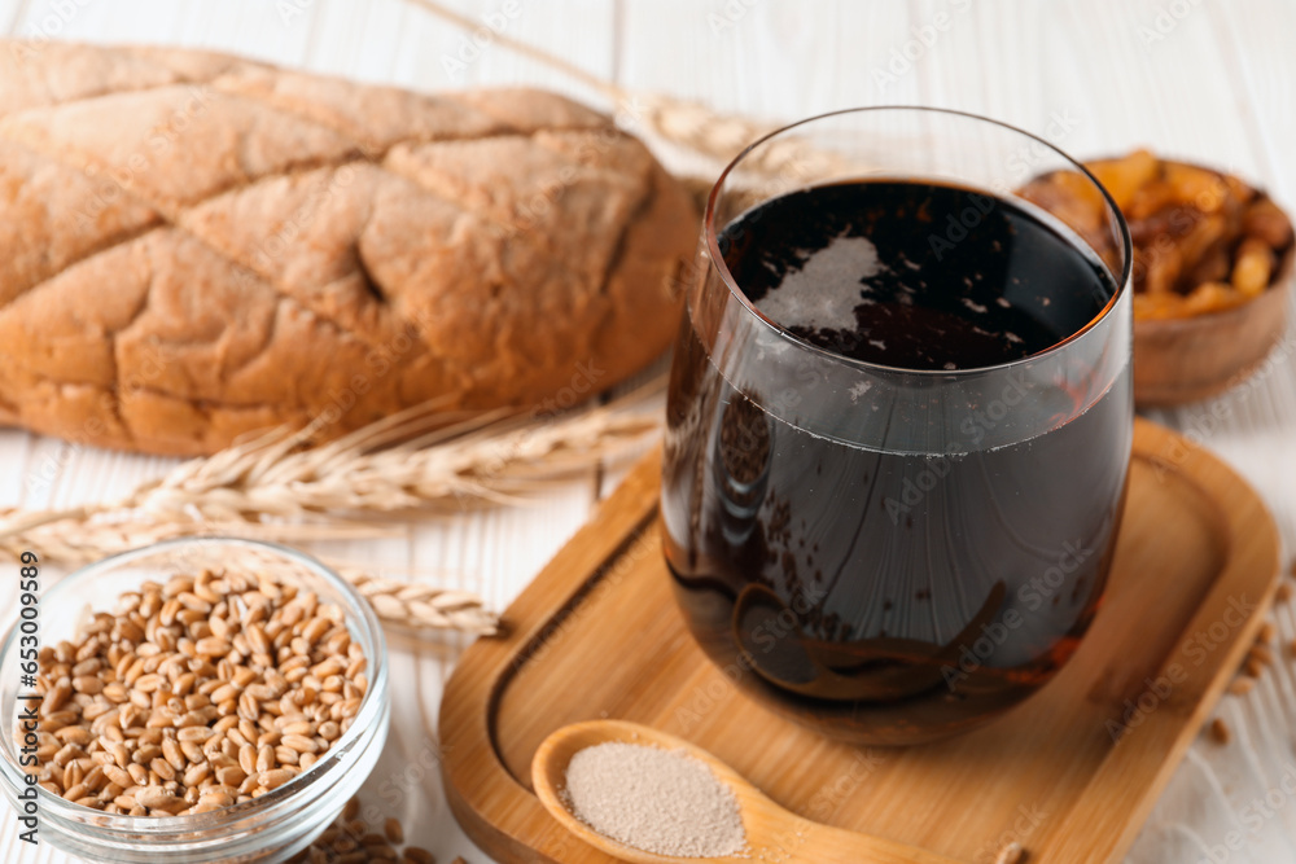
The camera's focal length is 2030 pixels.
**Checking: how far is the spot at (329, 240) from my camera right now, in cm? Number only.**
49.5

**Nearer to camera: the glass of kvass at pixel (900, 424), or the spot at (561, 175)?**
glass of kvass at pixel (900, 424)

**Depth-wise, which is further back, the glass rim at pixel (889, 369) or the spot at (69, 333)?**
spot at (69, 333)

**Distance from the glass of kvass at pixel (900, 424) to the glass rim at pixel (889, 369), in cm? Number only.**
1.2

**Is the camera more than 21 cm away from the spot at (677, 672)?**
Yes

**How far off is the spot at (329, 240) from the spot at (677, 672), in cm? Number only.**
14.0

